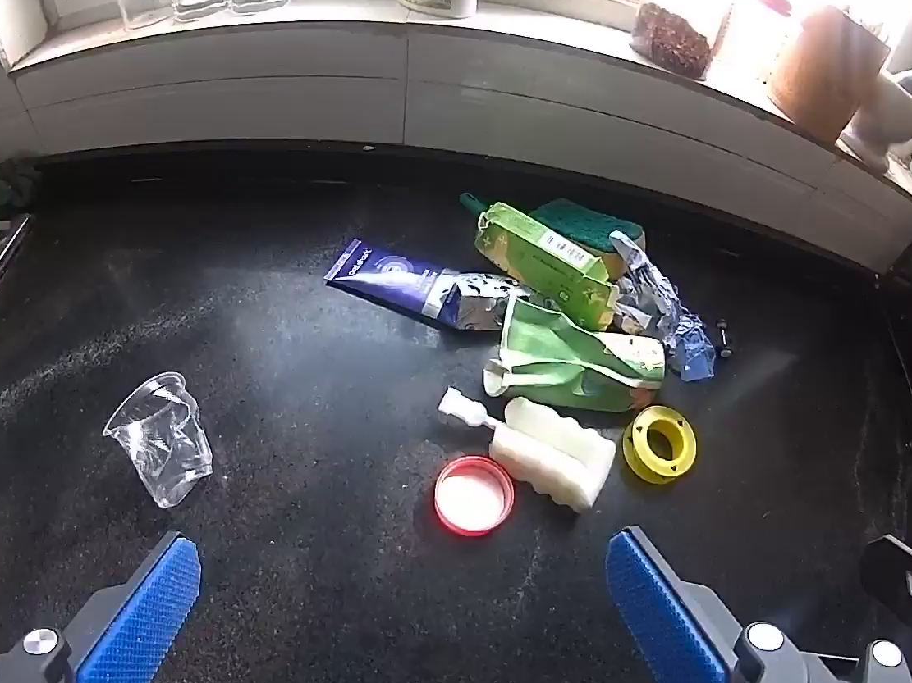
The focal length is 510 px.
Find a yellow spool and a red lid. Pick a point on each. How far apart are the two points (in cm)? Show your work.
Yellow spool: at (648, 466), depth ≈ 32.2 cm
Red lid: at (475, 491), depth ≈ 32.3 cm
Difference across the image ≈ 12.7 cm
Depth difference = 32.3 − 32.2 = 0.1 cm
Distance = √(difference across the image² + depth difference²) = √(12.7² + 0.1²) = 12.7 cm
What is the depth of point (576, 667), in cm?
27.3
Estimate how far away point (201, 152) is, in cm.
45.2
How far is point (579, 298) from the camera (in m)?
0.355
